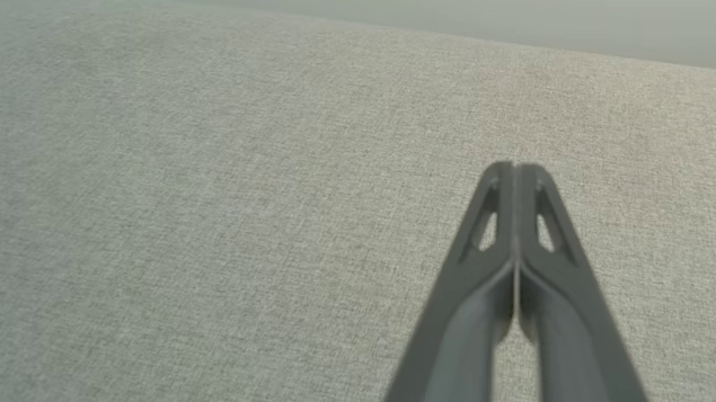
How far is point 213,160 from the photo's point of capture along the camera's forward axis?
33.6 centimetres

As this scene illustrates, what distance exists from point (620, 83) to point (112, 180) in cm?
33.2

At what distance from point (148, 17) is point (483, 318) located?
485mm

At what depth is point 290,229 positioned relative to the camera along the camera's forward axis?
0.294 metres

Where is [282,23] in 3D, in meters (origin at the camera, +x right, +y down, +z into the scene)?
(-0.063, -0.151, 0.482)

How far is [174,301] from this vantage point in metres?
0.273

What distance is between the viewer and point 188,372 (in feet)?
0.819

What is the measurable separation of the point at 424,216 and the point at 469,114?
0.097 m

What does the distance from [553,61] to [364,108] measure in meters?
0.161

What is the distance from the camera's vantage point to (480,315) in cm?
7.4

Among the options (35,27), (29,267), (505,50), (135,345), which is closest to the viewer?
(135,345)

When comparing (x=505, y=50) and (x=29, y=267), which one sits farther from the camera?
(x=505, y=50)

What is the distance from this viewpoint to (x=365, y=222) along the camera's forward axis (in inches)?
11.46

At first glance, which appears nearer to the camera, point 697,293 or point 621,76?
point 697,293

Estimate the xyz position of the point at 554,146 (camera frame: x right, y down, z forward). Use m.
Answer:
(0.118, -0.031, 0.320)

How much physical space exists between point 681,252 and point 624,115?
12.0cm

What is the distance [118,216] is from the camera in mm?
312

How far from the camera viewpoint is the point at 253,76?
1.312 feet

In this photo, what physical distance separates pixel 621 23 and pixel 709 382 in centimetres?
48.7

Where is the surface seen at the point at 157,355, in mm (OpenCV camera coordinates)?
(-78, 61, 257)

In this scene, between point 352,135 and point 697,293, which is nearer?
point 697,293

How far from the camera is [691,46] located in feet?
1.843

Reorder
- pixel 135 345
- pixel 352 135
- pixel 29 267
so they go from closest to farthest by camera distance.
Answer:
pixel 135 345
pixel 29 267
pixel 352 135
